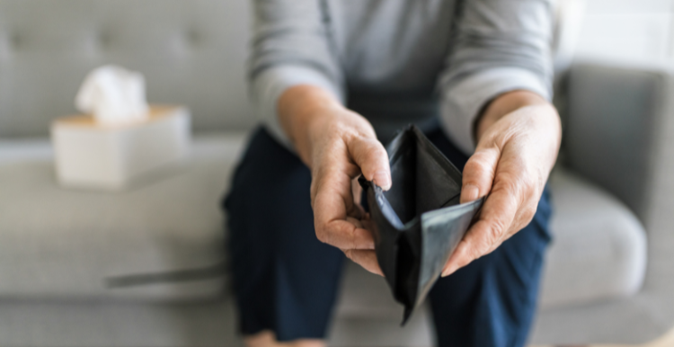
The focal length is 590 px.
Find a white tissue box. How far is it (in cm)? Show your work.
Location: (118, 147)
Opposite edges: (57, 160), (188, 135)
Apparent span = √((188 - 57)² + (160 - 135)²) = 133 px
Actual span ≈ 21.6 cm
Depth = focal length · actual span / apparent span = 590 · 21.6 / 133 = 95.8 cm
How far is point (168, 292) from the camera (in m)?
0.812
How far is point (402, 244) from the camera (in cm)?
37.9
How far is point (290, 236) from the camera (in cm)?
69.8
